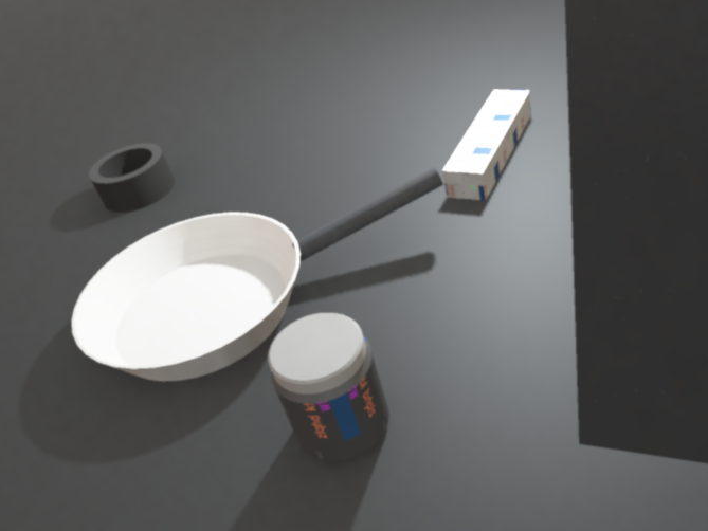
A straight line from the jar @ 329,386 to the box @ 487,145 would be 17 inches long.
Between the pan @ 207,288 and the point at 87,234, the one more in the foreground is the pan @ 207,288.
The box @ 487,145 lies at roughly 32 inches from the camera.
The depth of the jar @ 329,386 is 20 inches.
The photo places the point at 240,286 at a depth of 30 inches.
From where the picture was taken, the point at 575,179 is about 12 inches away.
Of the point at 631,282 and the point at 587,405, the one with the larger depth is the point at 587,405.
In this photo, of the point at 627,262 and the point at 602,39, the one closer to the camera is the point at 602,39.
